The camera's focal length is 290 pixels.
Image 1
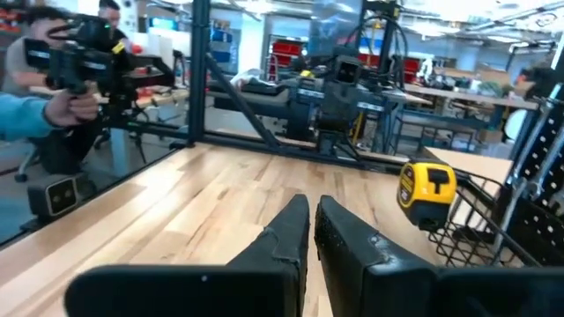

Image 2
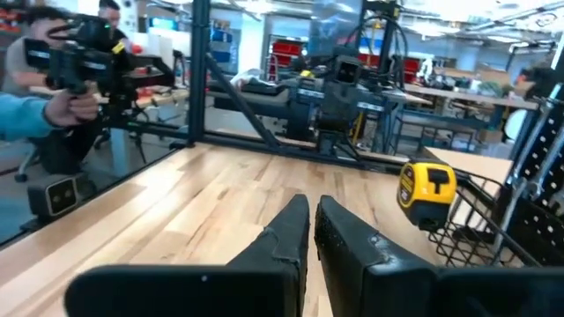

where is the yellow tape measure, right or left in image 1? Right.
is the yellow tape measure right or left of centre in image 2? Right.
